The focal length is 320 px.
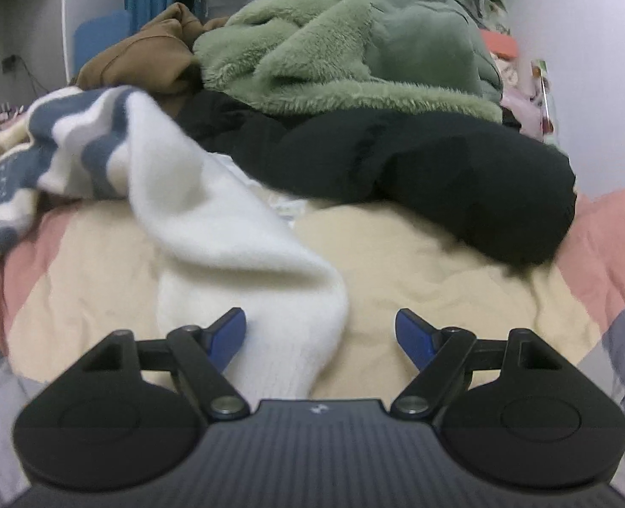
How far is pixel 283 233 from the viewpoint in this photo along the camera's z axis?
17.8 centimetres

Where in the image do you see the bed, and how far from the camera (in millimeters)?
(422,265), 206 millimeters

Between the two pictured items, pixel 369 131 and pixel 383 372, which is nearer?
pixel 383 372

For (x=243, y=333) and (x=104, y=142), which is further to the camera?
(x=104, y=142)

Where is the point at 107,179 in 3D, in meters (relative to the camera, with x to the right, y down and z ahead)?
(-0.160, -0.056, 0.201)

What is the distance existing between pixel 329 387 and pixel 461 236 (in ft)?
0.477

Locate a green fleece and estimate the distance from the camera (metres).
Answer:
(346, 48), 0.324 metres

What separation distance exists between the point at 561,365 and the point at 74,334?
0.258 m

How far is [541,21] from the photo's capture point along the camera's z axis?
99.2 centimetres

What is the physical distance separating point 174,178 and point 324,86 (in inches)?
8.80

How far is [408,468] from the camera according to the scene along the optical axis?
0.132 feet

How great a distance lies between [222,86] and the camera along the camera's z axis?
1.175 feet

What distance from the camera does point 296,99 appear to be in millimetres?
329

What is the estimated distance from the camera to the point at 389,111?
26.2 cm

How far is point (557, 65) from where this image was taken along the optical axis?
0.974 meters

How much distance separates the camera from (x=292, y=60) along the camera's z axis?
1.032 ft

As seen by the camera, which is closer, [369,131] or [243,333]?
[243,333]

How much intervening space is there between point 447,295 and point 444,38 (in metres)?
0.344

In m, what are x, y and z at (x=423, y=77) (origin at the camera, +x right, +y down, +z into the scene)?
(0.144, -0.229, 0.345)
